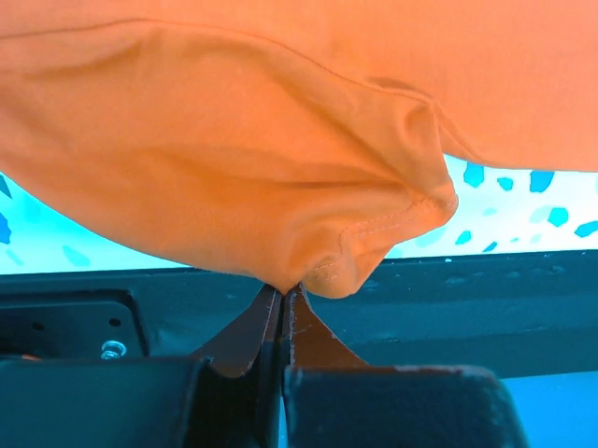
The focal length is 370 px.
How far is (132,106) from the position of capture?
152 millimetres

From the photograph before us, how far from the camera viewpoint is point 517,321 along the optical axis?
24.7 cm

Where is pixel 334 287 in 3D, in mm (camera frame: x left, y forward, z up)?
(-13, 168, -28)

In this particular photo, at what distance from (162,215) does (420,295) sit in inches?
6.19

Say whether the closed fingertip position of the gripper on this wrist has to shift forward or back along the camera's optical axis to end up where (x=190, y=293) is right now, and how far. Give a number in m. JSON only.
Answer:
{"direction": "forward", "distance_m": 0.058}

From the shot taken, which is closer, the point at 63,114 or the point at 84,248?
the point at 63,114

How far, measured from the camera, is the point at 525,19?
0.514 feet

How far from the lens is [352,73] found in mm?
155

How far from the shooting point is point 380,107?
6.15 inches

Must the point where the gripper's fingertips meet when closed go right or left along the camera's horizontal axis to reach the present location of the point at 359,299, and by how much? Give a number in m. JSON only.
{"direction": "right", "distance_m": 0.041}

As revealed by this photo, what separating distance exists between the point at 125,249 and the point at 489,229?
20.3 cm

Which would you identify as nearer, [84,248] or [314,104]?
[314,104]

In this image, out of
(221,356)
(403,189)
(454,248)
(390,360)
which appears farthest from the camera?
(390,360)

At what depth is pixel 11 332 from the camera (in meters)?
0.200

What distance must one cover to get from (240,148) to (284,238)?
44 millimetres

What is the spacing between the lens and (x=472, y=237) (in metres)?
0.213

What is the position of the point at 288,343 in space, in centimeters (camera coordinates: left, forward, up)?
(0.4, 8.4, -2.7)

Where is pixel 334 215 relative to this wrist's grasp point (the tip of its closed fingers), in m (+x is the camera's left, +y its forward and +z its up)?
(-0.022, 0.019, 0.030)

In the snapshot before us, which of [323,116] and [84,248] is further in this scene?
[84,248]

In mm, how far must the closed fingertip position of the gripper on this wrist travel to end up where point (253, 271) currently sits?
18

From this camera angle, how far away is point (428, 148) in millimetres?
163

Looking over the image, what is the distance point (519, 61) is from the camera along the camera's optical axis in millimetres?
166

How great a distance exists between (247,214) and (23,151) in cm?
9.7

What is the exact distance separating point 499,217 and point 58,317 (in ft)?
0.837

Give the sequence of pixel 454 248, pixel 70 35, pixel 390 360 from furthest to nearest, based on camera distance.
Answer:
pixel 390 360, pixel 454 248, pixel 70 35

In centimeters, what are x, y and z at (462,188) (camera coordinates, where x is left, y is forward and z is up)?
(-8.5, 19.6, 2.1)

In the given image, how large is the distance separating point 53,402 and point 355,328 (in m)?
0.212
